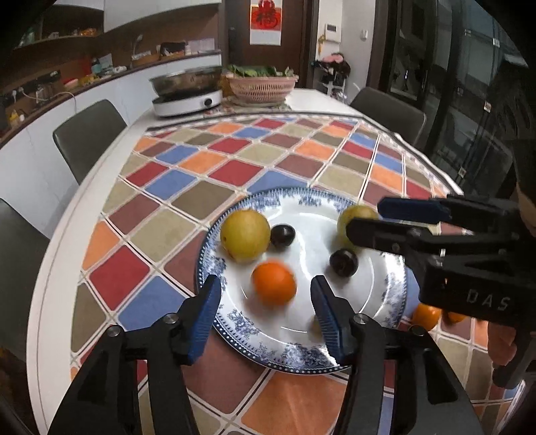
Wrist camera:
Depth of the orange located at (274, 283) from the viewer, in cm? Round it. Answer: 15
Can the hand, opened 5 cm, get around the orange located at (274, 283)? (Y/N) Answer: Y
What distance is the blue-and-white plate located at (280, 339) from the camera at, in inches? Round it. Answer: 6
